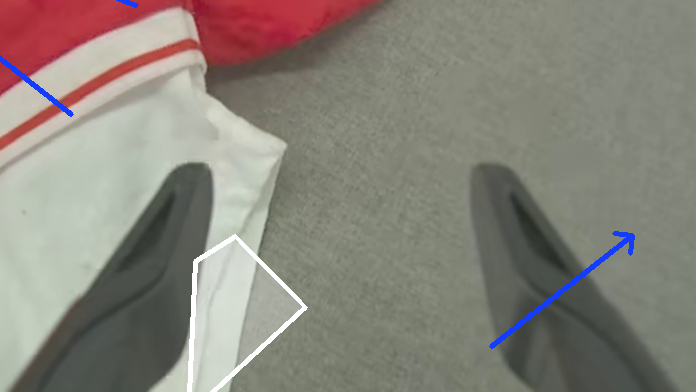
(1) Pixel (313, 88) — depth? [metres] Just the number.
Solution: 0.259
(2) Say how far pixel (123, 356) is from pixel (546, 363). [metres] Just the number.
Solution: 0.050
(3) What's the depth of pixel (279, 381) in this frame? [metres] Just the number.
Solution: 0.222
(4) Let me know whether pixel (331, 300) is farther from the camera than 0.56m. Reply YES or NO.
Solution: NO
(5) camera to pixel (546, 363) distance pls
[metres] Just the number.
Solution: 0.079
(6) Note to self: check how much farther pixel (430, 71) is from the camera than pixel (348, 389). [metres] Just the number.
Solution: 0.053
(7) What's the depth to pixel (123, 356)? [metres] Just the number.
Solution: 0.078
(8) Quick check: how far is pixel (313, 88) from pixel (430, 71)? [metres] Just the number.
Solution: 0.054
